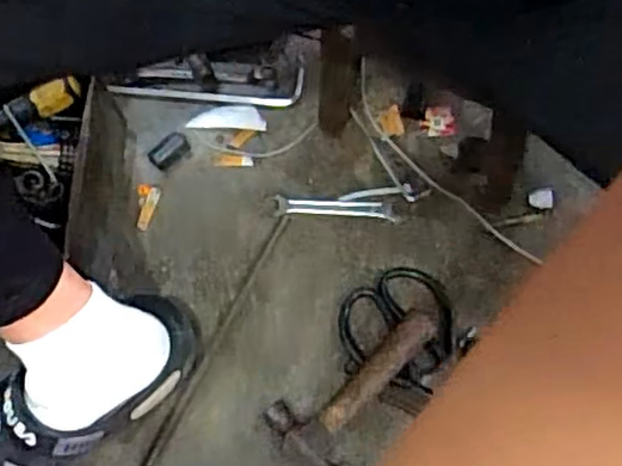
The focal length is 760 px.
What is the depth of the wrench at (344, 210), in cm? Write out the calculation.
Edge pixels: (276, 203), (395, 210)
Physical size across the view ≈ 12.4 cm
Size in pixels = √((395 - 276)² + (210 - 203)²) = 119 px
Depth = focal length × physical size / size in pixels = 760 × 12.4 / 119 = 79.2 cm
